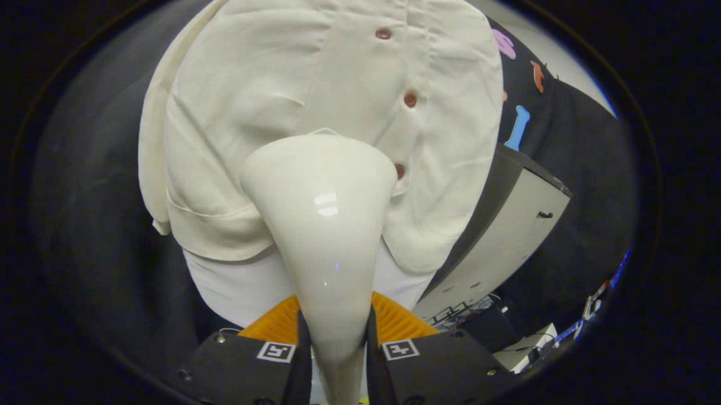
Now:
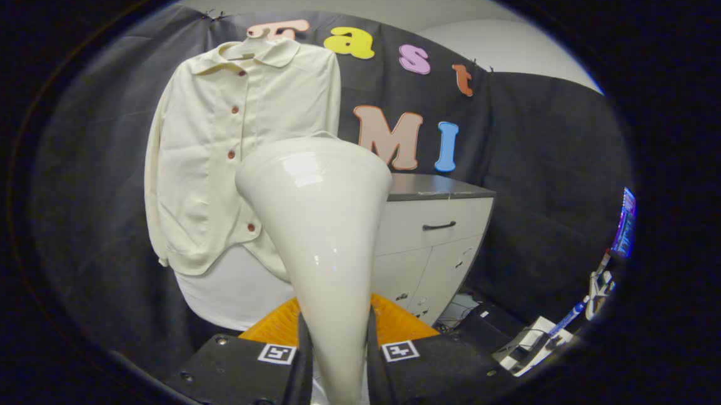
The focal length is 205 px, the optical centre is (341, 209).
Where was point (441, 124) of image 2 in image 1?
[518, 107]
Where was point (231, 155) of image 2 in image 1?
[384, 33]
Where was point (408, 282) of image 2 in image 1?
[490, 271]
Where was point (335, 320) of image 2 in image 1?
moved
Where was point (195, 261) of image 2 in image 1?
[236, 234]
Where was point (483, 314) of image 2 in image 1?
[504, 309]
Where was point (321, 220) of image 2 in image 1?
moved
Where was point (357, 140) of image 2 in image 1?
hidden
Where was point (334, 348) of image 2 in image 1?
moved
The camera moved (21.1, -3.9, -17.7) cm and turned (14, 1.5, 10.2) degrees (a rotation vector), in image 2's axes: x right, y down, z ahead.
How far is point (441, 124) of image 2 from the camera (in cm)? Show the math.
Same point in image 1: (518, 107)
Lens distortion: too large to triangulate
Estimated depth ≈ 86.9 cm
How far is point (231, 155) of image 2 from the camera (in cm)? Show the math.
Same point in image 1: (384, 33)
Lens distortion: too large to triangulate
Estimated depth ≈ 33.0 cm
